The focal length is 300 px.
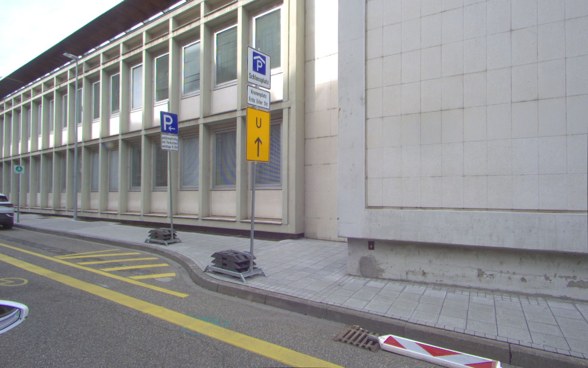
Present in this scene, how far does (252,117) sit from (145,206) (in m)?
10.5

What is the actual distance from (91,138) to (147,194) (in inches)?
258

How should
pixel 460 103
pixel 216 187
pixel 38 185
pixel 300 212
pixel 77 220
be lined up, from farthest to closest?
pixel 38 185 → pixel 77 220 → pixel 216 187 → pixel 300 212 → pixel 460 103

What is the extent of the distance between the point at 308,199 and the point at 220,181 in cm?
414

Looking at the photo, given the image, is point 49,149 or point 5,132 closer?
point 49,149

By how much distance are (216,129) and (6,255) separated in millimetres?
6925

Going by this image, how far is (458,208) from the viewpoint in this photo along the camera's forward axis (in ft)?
15.2

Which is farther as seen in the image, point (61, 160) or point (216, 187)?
point (61, 160)

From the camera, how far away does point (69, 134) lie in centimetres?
1781

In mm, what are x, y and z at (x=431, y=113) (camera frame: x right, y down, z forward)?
(2219, -1177, 4849)

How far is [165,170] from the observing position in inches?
566

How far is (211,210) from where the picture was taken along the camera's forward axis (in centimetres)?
1159

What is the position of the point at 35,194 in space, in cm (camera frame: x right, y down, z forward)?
(-1812, 35, 2101)

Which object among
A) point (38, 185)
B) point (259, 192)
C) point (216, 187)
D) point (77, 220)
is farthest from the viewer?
point (38, 185)

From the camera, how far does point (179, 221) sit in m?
12.1

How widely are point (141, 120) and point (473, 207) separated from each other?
14.4 meters

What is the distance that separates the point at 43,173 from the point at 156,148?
12.0m

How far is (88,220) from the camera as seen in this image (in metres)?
15.7

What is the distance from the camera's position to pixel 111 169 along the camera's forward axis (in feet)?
51.7

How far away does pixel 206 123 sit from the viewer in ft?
37.6

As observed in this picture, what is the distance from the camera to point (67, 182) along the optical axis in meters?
19.2

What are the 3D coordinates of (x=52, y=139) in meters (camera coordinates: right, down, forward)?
(-16.01, -3.18, 19.94)

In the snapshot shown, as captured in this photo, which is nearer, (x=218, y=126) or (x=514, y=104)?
(x=514, y=104)
